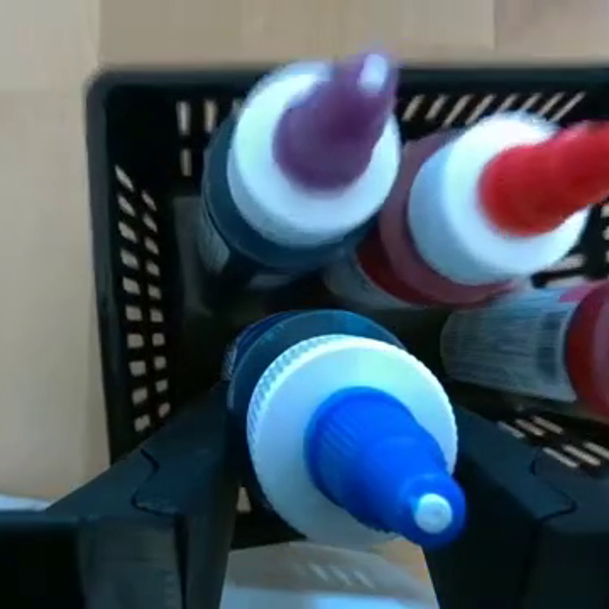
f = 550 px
To pick up the blue-tipped bottle seen at (351, 444), how wide is it across?
=> 0.027 m.
How far back from the lens is the blue-tipped bottle seen at (351, 444)?
=> 0.061 m.
Tell which is farther away: the black basket or the purple-tipped bottle seen at (303, 144).
=> The black basket.
